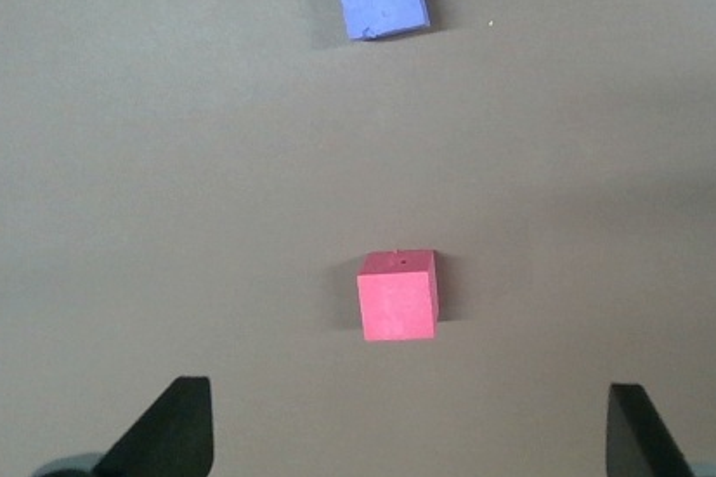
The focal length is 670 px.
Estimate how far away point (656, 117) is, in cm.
58.1
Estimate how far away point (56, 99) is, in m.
0.59
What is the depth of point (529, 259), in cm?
60.7
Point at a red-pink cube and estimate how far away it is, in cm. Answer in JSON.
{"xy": [396, 297], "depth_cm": 55.8}
